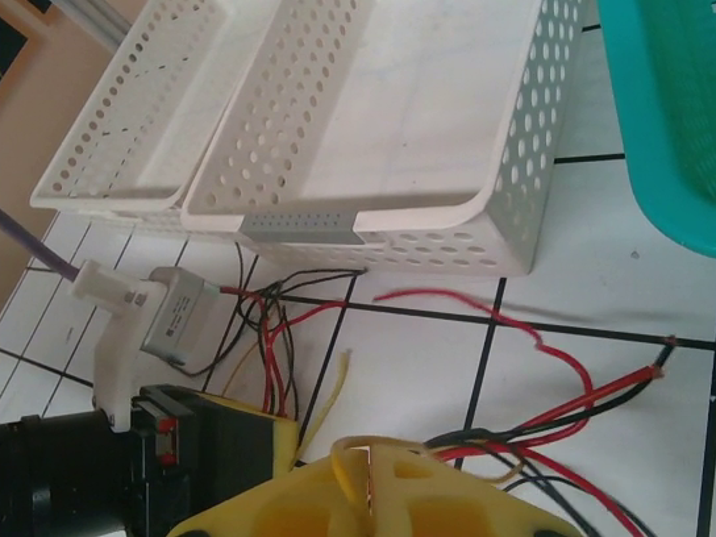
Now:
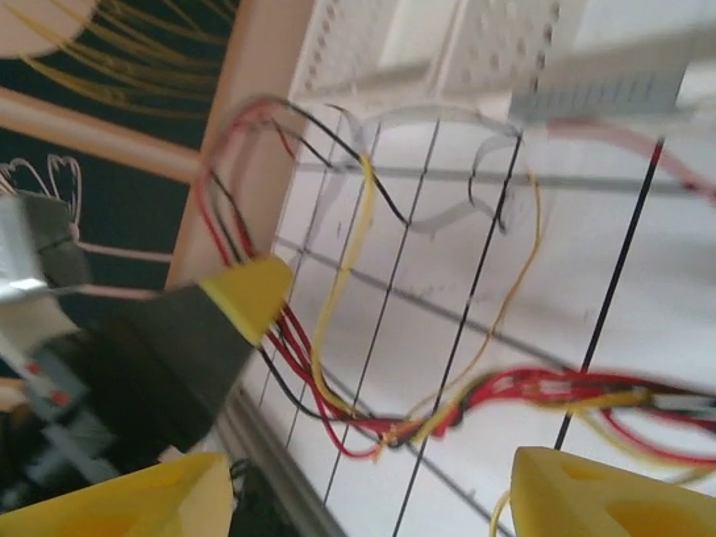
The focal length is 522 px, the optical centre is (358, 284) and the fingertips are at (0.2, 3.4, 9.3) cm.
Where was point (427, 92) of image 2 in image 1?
[175, 204]
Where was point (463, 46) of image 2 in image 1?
[211, 176]
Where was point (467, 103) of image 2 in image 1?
[208, 216]
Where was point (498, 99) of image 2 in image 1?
[234, 217]
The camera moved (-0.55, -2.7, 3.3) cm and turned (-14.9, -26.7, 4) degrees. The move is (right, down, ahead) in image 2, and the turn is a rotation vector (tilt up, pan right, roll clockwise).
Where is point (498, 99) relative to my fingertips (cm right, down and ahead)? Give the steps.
Match in image 1: (234, 217)
Lens distortion: small
Corrected for the turn = (234, 217) rotated by (14.9, 26.7, -4) degrees = (473, 70)
Disparity in y = 70 - 99 = -29 px
Pixels from centre = 70 - 284 = -214 px
Depth = (focal length * move down - pixels from centre * move ahead) / disparity = (522 * (-2.7) - (-214) * 3.3) / (-29) = (-1409.4 - (-706.2)) / (-29) = -703.2 / (-29) = 24.2 cm
Right of the camera = (x - centre x) * depth / focal length = (498 - 358) * 24.2 / 522 = 6.5 cm
Down from the camera = (y - centre y) * depth / focal length = (99 - 284) * 24.2 / 522 = -8.6 cm
From the fingertips = (right, down, depth) - fingertips = (6.5, -8.6, 24.2) - (0.2, 3.4, 9.3) = (6.3, -12.0, 14.9) cm
Is that point where the fingertips would close? no
